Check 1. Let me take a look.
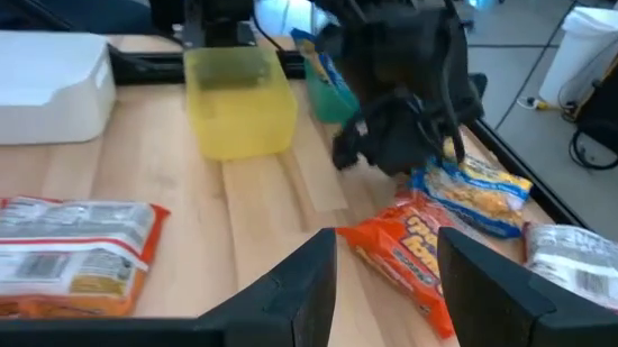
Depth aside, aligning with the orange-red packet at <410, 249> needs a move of four centimetres to the right and thirteen centimetres down.
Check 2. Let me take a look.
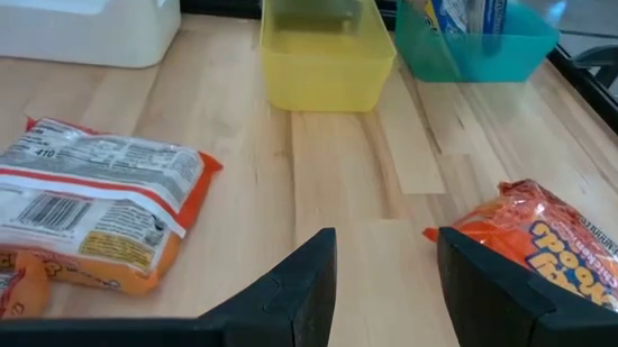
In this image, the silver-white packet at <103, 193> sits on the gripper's left.
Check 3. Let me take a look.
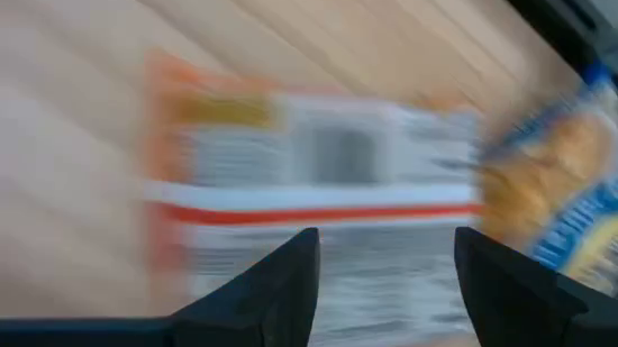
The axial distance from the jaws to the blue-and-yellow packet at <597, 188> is six centimetres.
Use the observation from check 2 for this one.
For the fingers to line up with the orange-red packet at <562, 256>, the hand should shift thirteen centimetres to the right.
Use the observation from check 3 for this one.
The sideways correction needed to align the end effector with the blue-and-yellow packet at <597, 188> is ten centimetres to the right.
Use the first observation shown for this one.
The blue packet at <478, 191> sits thirty-five centimetres from the gripper's fingertips.
